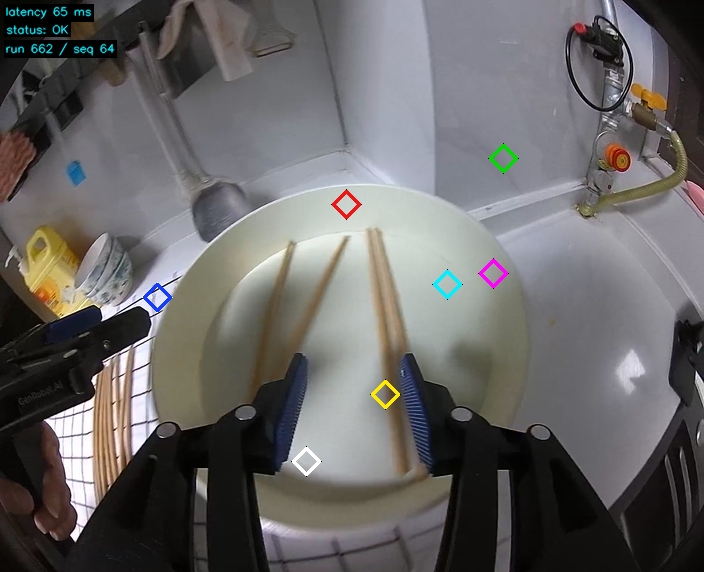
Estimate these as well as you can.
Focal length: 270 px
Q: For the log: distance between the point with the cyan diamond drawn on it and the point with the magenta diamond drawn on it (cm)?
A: 5.2 centimeters
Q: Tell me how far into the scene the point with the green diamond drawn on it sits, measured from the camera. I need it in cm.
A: 22.4 centimeters
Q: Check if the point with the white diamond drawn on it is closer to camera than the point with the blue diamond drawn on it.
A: yes
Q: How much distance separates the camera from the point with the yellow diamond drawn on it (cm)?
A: 18.7 centimeters
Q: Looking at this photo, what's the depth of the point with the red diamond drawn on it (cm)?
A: 27.2 centimeters
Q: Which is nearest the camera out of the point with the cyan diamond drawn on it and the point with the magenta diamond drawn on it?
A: the point with the magenta diamond drawn on it
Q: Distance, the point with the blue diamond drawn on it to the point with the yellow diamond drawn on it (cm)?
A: 34.3 centimeters
